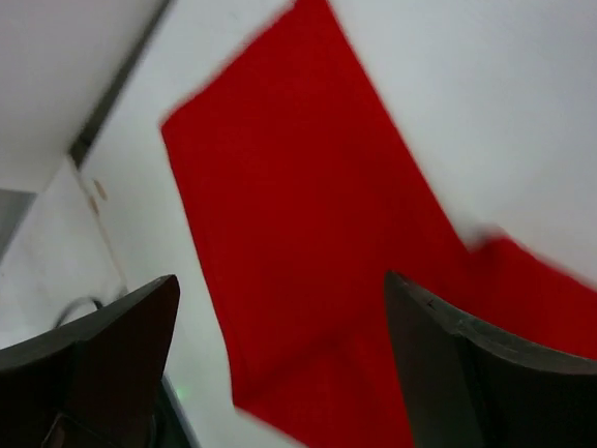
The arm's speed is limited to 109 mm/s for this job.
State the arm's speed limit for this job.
109 mm/s
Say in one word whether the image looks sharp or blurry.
Blurry
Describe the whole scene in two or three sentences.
A piece of red cloth lies on a white surface, seen from close above. Two dark gripper fingers reach in from the bottom corners of the view. At the left edge there are some blurred pale and dark shapes that are hard to identify.
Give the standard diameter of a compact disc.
12 cm
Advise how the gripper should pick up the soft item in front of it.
Pinch a loose edge or fold gently and lift slowly so it doesn't slip or snag.
What is the true 3D distance from the red cloth @ <293, 185> to the point at <118, 387>? Answer in a sentence.
The estimated distance from the point at <118, 387> to the red cloth @ <293, 185> is 19.0cm.
